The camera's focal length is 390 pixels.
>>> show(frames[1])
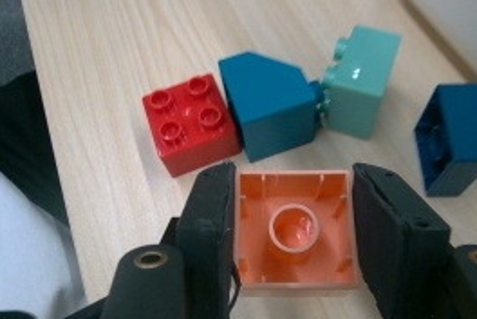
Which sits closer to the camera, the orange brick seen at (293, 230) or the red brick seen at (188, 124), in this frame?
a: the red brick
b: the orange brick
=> b: the orange brick
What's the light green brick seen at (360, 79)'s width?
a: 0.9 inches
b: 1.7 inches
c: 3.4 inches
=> a: 0.9 inches
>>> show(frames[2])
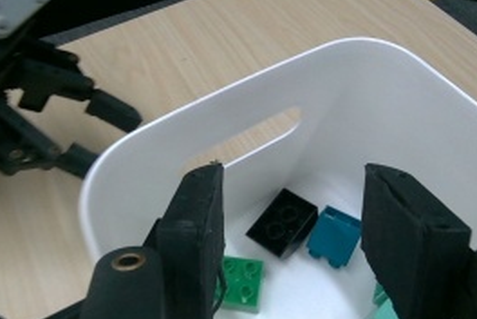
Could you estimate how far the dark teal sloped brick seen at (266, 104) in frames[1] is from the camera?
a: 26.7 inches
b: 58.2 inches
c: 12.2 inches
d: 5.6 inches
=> d: 5.6 inches
